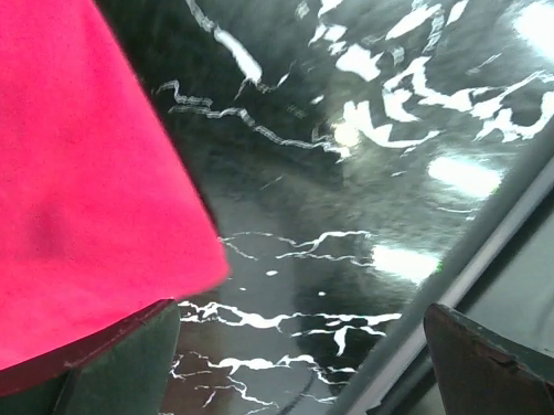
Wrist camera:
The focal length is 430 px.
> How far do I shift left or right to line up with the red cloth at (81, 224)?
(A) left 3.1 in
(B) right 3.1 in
A
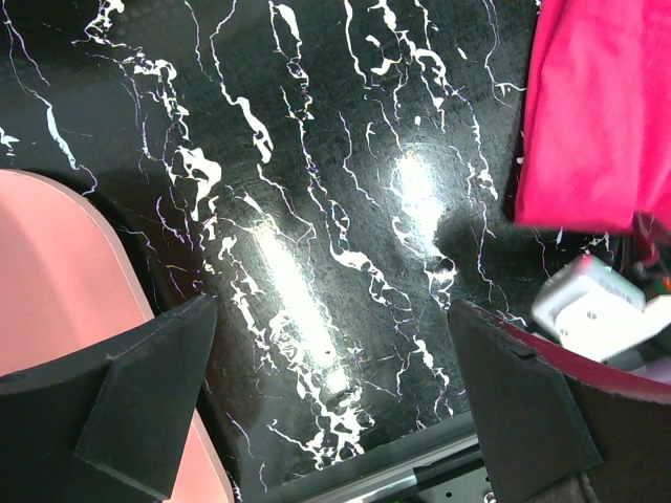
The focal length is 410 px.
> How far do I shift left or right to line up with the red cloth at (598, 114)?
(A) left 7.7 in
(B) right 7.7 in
B
